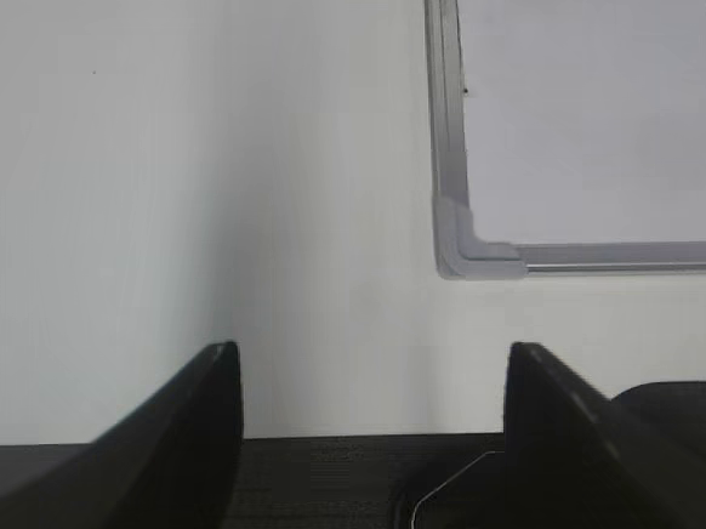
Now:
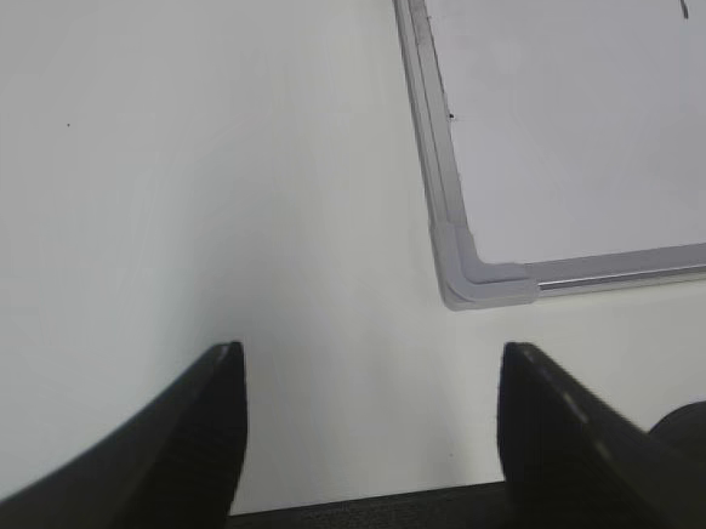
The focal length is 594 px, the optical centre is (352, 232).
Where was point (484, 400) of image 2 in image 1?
[464, 365]
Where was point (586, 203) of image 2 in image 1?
[583, 190]
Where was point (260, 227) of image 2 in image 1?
[275, 187]
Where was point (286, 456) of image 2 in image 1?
[287, 398]
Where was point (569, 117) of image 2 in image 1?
[580, 102]
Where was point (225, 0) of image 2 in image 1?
out of view
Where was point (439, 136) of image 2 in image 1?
[452, 111]
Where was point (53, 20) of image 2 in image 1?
out of view
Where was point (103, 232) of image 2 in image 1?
[130, 179]
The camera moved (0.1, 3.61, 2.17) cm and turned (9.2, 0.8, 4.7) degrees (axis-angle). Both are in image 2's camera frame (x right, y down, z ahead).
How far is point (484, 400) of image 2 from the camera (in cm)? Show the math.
Same point in image 1: (464, 365)
Lens distortion: small
Corrected for the turn = (464, 365) rotated by (-9.2, -0.8, -4.7) degrees = (476, 459)
Shift in y = 459 - 400 = 59 px
Pixels from centre = 459 - 232 = 227 px
Depth = (focal length · move down - pixels from centre · move ahead) / shift = (594 · 3.61 - 227 · 2.17) / 59 = (2144.34 - 492.59) / 59 = 1651.75 / 59 = 28.0 cm
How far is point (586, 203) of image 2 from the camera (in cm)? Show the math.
Same point in image 1: (583, 190)
Lens distortion: small
Corrected for the turn = (583, 190) rotated by (-9.2, -0.8, -4.7) degrees = (573, 267)
Shift in y = 267 - 203 = 64 px
Pixels from centre = 267 - 232 = 35 px
Depth = (focal length · move down - pixels from centre · move ahead) / shift = (594 · 3.61 - 35 · 2.17) / 64 = (2144.34 - 75.95) / 64 = 2068.39 / 64 = 32.3 cm
